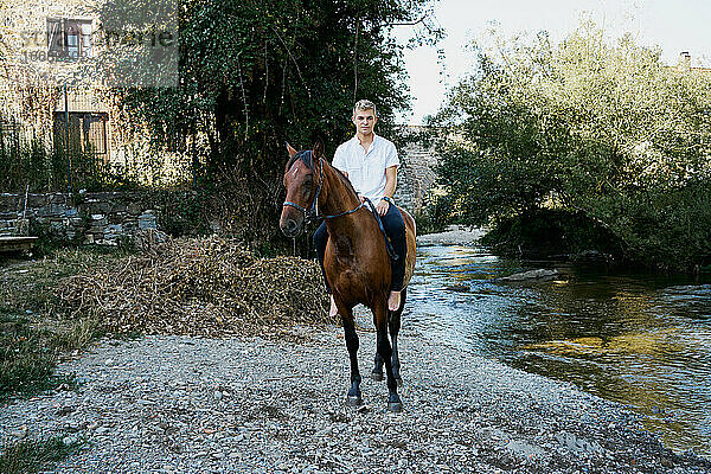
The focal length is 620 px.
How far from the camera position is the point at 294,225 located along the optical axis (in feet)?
15.6

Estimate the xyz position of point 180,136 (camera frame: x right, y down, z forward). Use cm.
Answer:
(-368, -211, 1295)

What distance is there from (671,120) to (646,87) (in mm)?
1206

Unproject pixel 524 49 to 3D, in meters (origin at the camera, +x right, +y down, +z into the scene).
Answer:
(6.13, -6.82, 22.34)

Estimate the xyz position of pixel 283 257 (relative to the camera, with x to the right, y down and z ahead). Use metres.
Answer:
(-1.25, 0.36, 10.70)

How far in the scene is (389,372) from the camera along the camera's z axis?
562 centimetres

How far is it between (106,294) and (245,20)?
19.0 feet

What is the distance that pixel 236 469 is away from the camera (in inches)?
171

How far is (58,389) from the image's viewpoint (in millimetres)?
5793

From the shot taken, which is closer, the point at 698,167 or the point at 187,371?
the point at 187,371

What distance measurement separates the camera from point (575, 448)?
16.3 feet

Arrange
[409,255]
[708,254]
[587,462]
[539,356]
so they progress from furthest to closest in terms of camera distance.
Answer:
[708,254]
[539,356]
[409,255]
[587,462]

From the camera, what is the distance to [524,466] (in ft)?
14.9

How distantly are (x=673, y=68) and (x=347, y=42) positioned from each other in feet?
35.5

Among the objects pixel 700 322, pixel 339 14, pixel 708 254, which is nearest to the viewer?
pixel 700 322

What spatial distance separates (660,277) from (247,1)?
40.8 ft

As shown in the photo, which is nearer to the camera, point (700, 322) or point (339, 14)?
point (700, 322)

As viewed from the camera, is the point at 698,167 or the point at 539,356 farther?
the point at 698,167

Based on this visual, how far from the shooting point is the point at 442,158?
24.1 meters

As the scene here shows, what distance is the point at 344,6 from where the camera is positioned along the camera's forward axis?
44.4ft

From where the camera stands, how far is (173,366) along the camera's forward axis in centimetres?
695

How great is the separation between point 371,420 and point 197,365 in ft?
8.47

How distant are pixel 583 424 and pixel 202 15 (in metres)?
9.80
